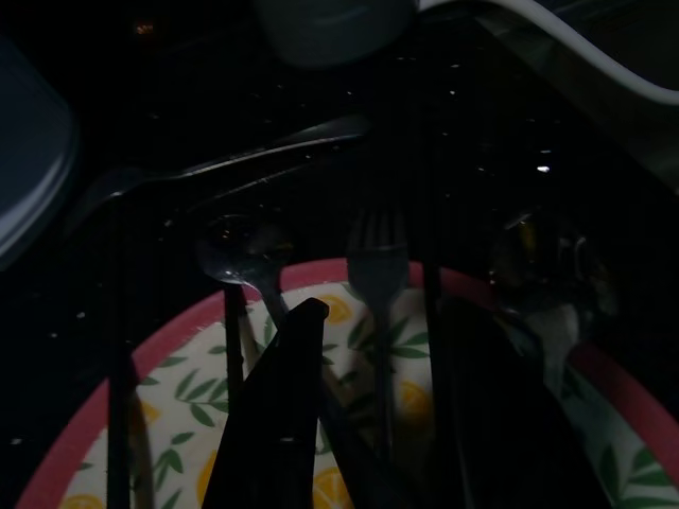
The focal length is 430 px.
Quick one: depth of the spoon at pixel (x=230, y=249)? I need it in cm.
19.7 centimeters
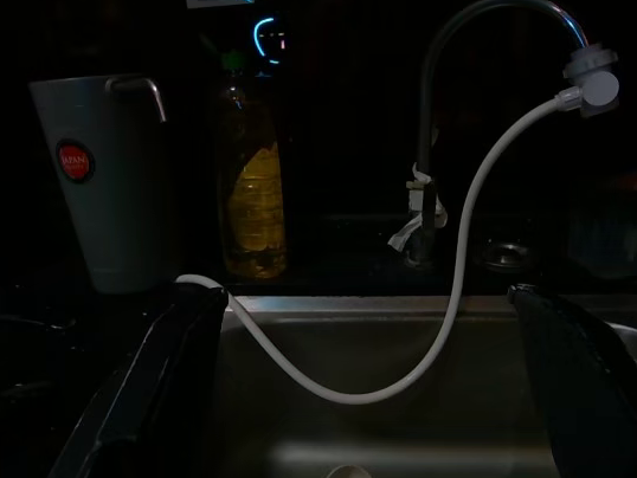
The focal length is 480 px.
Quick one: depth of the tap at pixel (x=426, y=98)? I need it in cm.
49.2 centimeters
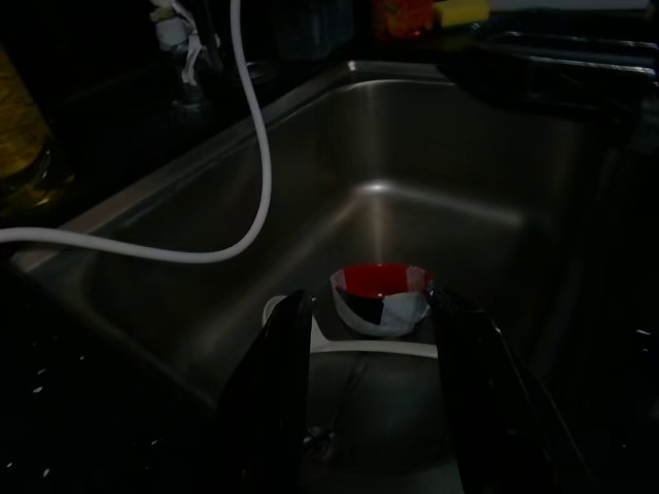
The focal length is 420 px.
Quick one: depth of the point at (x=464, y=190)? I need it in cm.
60.2 centimeters
